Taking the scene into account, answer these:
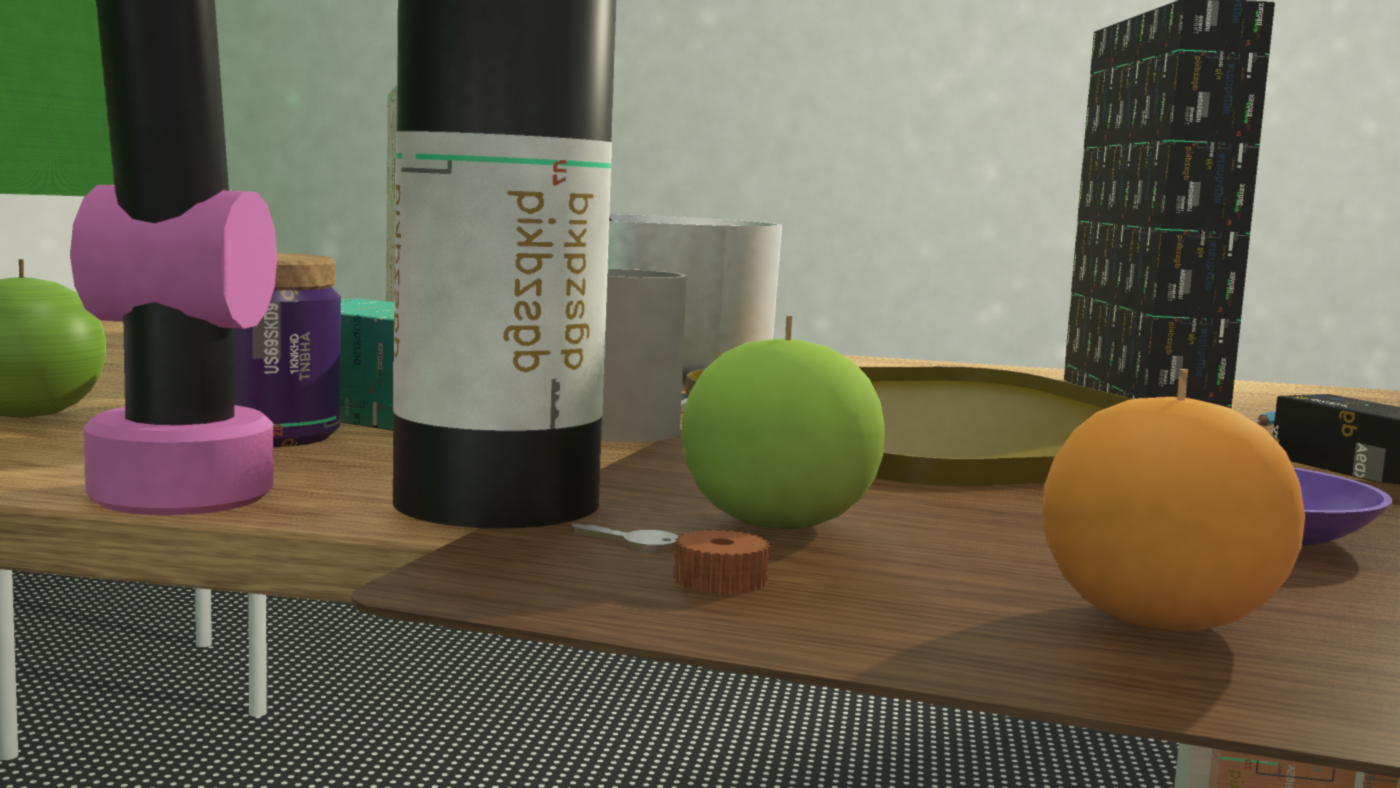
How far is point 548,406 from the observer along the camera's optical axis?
1.776 ft

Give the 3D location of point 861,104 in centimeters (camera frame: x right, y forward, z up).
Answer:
(49.3, 413.1, 88.4)

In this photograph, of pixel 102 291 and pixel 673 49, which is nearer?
pixel 102 291

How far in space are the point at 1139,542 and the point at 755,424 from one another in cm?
15.9

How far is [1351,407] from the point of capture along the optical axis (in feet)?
2.467

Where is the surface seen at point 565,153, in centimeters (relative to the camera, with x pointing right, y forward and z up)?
(-5.3, 52.8, 9.4)

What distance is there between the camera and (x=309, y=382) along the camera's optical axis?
2.266ft

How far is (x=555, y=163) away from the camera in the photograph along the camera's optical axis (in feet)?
1.728

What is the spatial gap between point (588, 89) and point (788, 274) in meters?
3.741

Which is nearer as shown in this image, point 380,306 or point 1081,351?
point 380,306

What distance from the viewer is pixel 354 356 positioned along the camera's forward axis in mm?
755

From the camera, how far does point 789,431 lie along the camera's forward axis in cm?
52.2

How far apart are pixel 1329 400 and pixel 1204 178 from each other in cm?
17.8

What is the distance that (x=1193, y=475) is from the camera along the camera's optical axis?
417 millimetres

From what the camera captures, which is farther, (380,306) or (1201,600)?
(380,306)

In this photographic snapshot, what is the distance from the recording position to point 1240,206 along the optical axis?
0.879 meters

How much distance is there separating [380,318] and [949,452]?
319 millimetres
